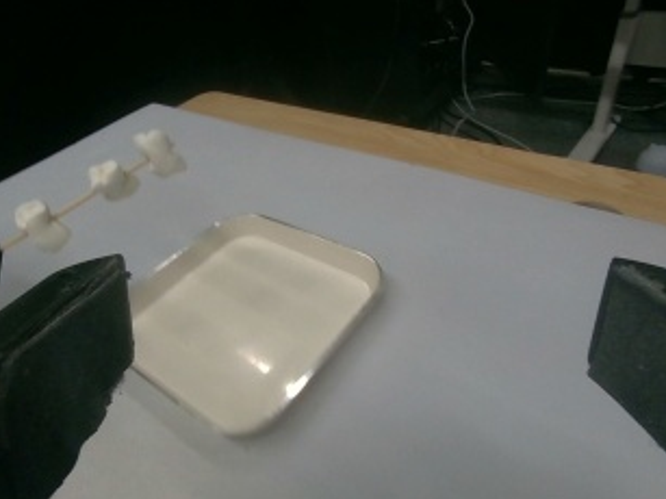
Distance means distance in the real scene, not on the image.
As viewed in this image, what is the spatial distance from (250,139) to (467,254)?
0.931 ft

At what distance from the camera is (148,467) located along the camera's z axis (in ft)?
0.791

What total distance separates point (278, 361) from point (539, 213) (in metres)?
0.226

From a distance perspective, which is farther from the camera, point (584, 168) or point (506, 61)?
point (506, 61)

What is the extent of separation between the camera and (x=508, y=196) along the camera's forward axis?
38.3cm

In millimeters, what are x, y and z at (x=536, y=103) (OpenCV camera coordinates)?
(746, -538, 1755)

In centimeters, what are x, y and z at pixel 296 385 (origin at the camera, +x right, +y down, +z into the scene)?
(-2.0, 7.4, 25.7)

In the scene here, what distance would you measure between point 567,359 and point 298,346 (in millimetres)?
152

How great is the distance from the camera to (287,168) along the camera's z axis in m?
0.459

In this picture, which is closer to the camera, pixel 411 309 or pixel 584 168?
pixel 411 309

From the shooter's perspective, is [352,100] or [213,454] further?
[352,100]

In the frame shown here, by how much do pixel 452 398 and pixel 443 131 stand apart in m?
1.531

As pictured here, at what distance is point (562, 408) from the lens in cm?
24.4

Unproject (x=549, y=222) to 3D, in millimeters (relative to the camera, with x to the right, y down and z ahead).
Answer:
(159, -20, 353)

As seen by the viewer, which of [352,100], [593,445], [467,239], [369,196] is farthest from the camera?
[352,100]

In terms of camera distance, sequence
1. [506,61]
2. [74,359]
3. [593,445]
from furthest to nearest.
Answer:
[506,61]
[593,445]
[74,359]

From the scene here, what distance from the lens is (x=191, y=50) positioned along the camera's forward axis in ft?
3.650

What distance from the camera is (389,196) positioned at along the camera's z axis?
0.403 meters

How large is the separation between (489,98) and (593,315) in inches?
67.81

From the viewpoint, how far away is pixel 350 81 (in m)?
1.493

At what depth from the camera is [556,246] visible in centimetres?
33.4

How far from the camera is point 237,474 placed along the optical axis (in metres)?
0.234

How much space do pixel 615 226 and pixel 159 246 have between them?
1.141 ft
